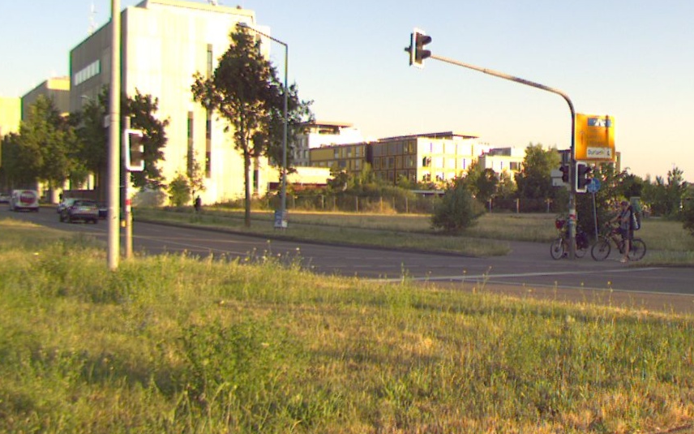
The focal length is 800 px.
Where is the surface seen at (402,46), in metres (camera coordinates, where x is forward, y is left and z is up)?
(21.79, -1.56, 4.45)

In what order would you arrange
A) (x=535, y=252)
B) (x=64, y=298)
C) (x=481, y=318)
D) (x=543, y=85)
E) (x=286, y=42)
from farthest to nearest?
(x=286, y=42), (x=535, y=252), (x=543, y=85), (x=64, y=298), (x=481, y=318)

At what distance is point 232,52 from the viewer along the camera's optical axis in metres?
46.8

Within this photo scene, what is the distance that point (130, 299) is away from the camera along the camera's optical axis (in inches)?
403

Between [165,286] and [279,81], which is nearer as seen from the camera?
[165,286]

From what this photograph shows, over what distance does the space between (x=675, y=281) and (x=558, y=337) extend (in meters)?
10.6

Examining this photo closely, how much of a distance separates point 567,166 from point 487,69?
14.1ft

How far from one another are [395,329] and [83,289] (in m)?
5.50

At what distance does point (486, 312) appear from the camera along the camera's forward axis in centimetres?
928

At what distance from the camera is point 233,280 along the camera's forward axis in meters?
13.2

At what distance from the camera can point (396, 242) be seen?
31.7m

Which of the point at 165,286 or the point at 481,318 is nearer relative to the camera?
the point at 481,318

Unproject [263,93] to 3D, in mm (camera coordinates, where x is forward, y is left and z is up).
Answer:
(45697, 4395, 6557)

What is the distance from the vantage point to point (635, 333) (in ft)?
24.8

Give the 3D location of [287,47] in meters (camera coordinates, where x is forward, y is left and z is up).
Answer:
(42.58, 2.94, 8.44)

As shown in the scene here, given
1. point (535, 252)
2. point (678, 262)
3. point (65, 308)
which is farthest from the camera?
point (535, 252)

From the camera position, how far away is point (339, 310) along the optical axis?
978cm

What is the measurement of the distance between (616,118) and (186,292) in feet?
61.3

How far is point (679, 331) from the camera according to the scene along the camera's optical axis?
296 inches

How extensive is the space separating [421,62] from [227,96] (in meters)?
24.8

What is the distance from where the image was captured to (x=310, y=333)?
8.02 m

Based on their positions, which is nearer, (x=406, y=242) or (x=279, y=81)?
(x=406, y=242)

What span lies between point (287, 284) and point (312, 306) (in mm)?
2764
